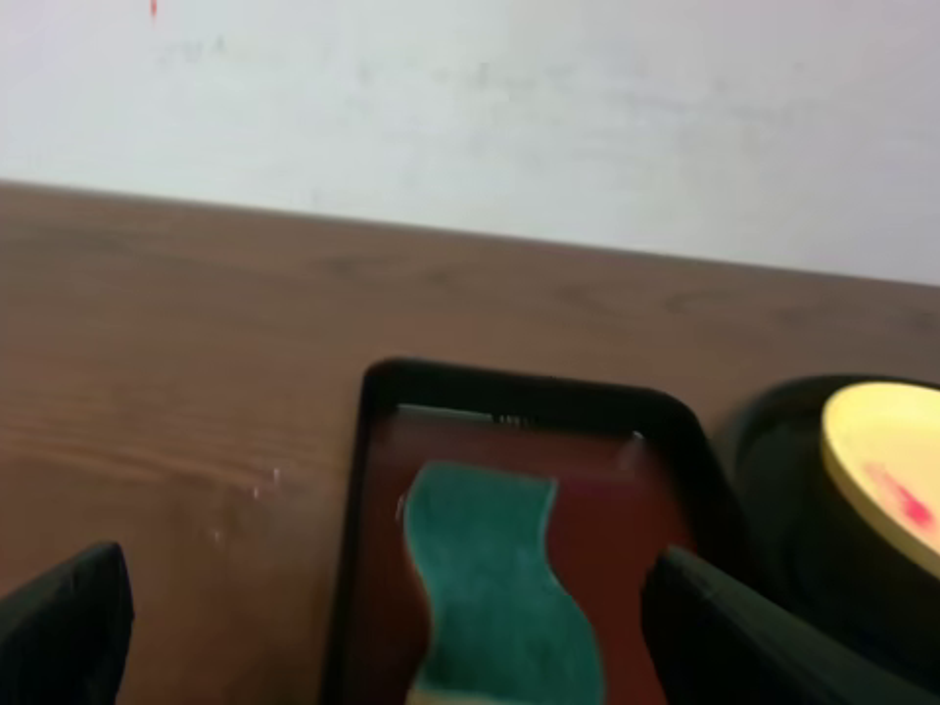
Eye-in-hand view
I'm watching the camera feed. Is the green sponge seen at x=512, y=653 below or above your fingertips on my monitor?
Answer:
below
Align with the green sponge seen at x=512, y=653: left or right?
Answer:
right
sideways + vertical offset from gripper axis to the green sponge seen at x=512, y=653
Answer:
right by 1.8in and down by 5.2in
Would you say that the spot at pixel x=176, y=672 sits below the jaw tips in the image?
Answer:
yes
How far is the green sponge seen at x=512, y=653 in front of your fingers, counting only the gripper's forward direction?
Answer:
3.7in
